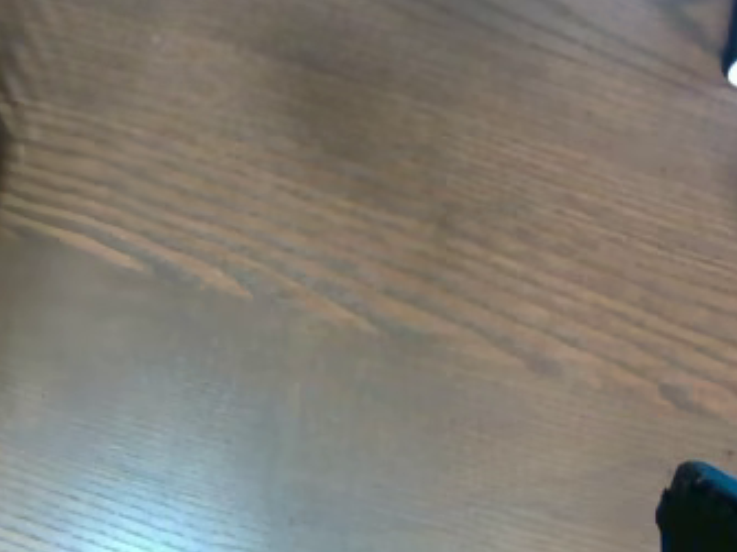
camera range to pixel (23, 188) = 39.4 cm
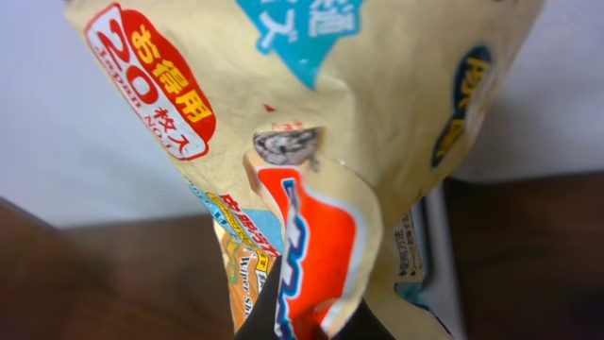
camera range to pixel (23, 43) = 28.2 cm
